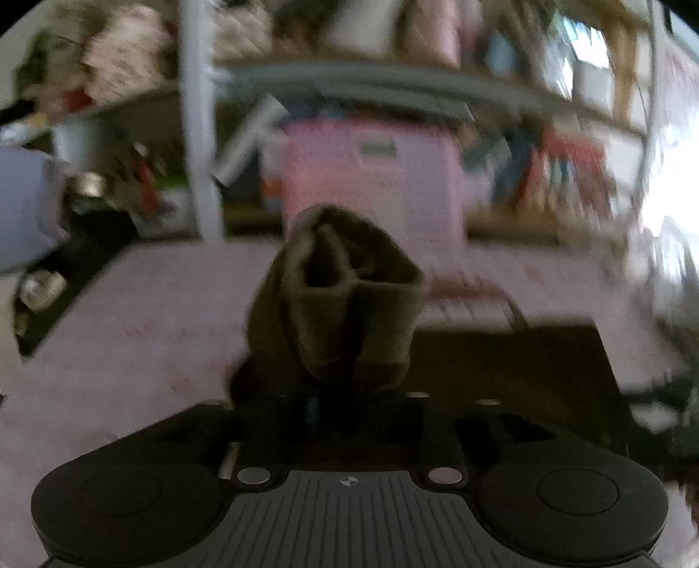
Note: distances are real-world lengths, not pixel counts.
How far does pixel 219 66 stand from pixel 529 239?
0.691 metres

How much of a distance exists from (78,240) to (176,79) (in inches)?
13.14

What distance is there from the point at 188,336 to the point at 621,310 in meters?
0.654

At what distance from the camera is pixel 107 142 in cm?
62.3

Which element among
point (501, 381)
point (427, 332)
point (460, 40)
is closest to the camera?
point (501, 381)

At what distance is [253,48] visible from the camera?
0.388 metres

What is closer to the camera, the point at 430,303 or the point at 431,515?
the point at 431,515

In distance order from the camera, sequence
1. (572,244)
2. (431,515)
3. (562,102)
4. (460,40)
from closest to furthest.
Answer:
(431,515) → (460,40) → (562,102) → (572,244)

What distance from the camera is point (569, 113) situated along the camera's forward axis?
20.04 inches

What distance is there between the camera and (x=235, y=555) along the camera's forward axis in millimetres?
37

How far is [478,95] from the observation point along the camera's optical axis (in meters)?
0.536

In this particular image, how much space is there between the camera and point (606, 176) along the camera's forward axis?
1.792 ft

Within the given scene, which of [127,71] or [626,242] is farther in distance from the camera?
[626,242]

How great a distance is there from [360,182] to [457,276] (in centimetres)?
22.0

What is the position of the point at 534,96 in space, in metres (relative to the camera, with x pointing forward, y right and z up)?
(0.484, 0.369, 0.413)

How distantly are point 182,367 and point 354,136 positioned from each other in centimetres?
44.2

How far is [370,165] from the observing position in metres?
0.516

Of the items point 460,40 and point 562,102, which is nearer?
point 460,40

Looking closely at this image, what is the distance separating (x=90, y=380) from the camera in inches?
10.53

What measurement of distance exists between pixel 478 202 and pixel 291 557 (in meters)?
0.653

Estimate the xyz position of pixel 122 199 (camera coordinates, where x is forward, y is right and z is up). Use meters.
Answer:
(0.573, -0.511, 0.229)

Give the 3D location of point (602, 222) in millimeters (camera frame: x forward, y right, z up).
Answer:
(610, 620, 195)

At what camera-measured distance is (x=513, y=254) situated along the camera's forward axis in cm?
55.2
